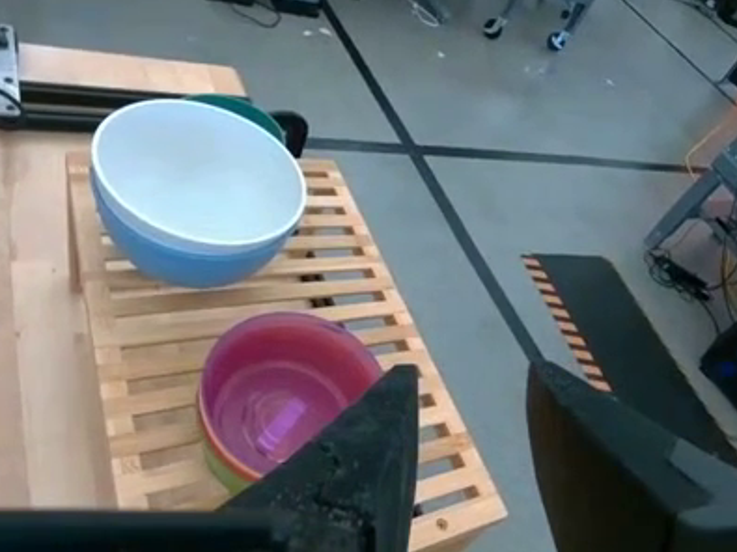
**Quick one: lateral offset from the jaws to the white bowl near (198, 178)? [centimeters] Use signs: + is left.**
18.3

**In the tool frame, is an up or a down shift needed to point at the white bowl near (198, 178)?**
down

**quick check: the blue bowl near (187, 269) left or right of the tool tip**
left

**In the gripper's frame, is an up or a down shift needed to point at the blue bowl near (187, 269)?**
down

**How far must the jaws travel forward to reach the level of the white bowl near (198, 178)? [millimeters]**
391

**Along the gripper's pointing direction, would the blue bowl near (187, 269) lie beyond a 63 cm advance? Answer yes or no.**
No.

